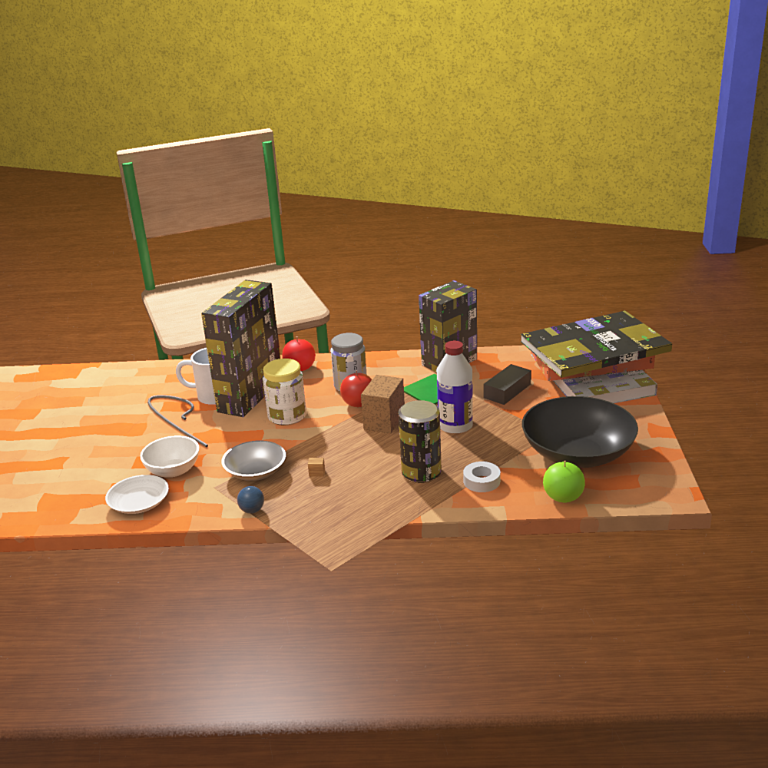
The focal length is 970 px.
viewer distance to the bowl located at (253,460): 1.66 metres
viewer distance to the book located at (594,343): 1.81 metres
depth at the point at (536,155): 4.25 metres
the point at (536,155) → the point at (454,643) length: 2.70 metres
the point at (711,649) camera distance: 2.05 metres
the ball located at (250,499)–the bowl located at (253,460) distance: 0.16 metres
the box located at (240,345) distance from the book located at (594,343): 0.65 metres
